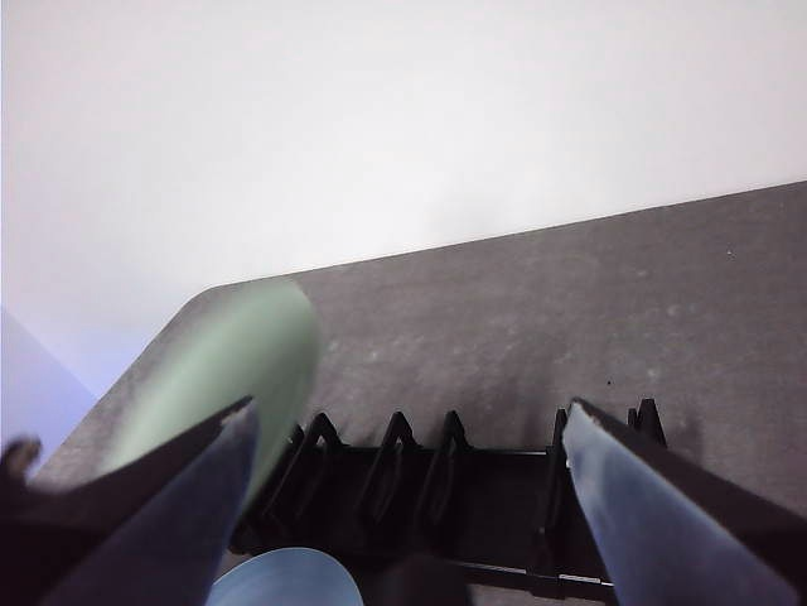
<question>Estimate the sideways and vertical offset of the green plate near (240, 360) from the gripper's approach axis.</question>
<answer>0.124 m to the left; 0.115 m down</answer>
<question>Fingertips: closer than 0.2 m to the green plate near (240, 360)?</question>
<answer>No</answer>
